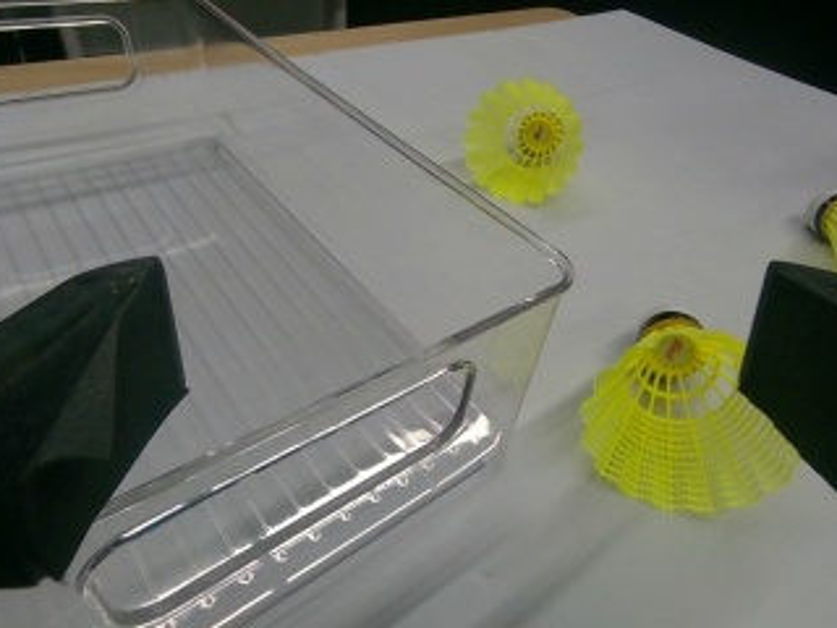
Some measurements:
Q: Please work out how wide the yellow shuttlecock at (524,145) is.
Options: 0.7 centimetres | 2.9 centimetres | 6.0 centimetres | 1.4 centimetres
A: 6.0 centimetres
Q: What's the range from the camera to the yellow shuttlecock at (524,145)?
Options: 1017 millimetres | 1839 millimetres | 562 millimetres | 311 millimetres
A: 311 millimetres
